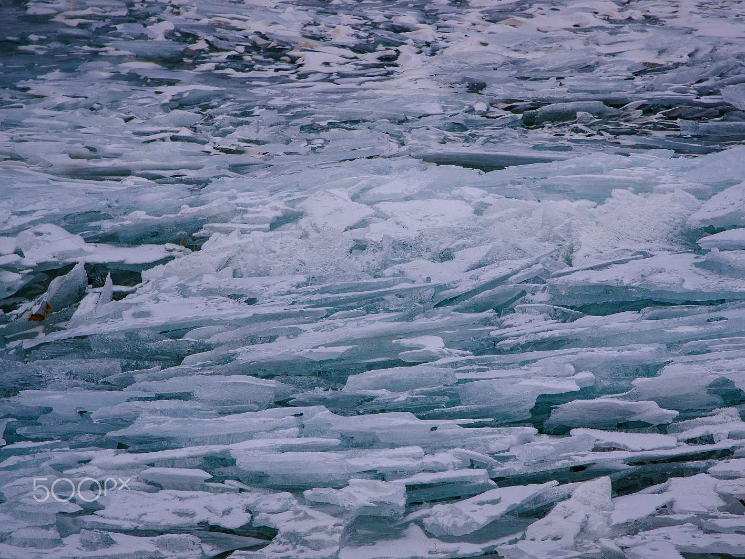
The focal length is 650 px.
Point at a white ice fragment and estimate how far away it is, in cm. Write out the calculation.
Location: (479, 508)
Endpoints: (425, 527), (556, 483)
Apparent size = √((556 - 425)² + (527 - 483)²) = 138 px
Actual size ≈ 40.0 cm
Depth = focal length × actual size / apparent size = 650 × 40.0 / 138 = 188.4 cm
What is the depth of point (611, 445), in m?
2.058
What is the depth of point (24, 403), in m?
2.266
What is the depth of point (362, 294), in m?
2.605
